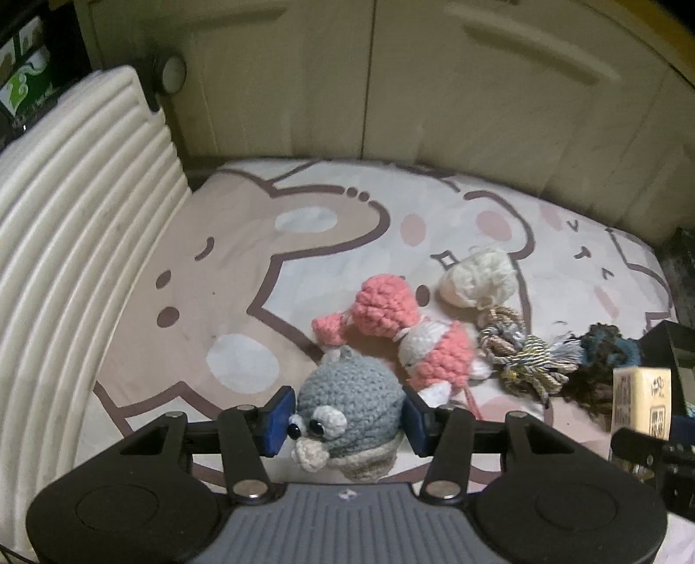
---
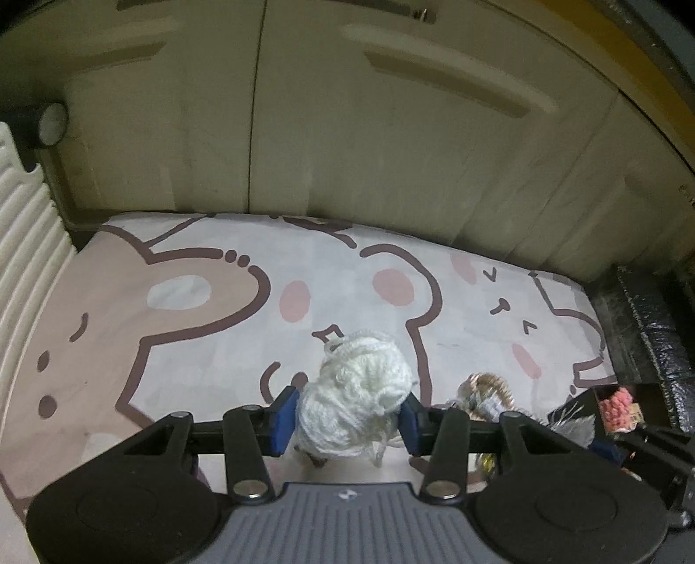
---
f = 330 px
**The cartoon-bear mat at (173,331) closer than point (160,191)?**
yes

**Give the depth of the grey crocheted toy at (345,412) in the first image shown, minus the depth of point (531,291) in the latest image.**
-0.280 m

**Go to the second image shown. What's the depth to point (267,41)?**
0.215 m

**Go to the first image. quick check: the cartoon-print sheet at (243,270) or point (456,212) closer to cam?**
the cartoon-print sheet at (243,270)

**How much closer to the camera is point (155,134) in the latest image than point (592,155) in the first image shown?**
0.047 m

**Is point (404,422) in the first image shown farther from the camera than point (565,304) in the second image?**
no

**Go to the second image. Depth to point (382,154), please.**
0.313 m

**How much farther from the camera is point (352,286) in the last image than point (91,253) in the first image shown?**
0.099 m

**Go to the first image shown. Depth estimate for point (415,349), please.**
0.215 m

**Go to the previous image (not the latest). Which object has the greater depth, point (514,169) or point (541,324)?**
point (514,169)

